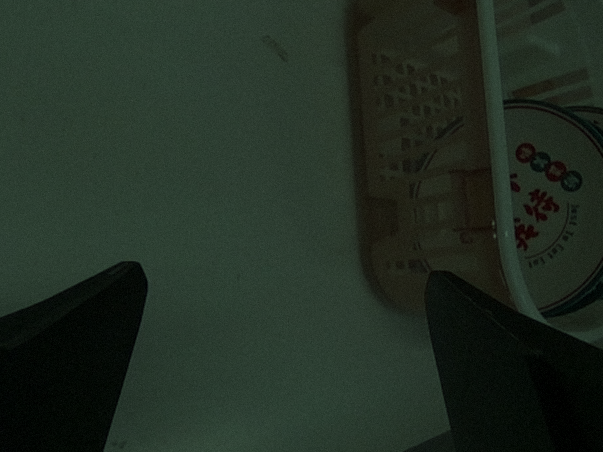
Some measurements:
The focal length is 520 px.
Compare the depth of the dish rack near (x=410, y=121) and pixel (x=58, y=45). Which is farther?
The dish rack near (x=410, y=121)
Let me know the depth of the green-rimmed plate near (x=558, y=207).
44.8 cm
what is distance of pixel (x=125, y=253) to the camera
34.8 cm
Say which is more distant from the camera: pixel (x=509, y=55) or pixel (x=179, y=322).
Pixel (x=509, y=55)
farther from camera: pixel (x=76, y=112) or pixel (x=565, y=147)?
Pixel (x=565, y=147)
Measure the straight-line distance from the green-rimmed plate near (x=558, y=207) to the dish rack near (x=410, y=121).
14.9 cm
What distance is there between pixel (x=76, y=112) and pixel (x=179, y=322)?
15.8 cm
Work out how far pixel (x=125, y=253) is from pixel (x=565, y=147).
36.6 cm
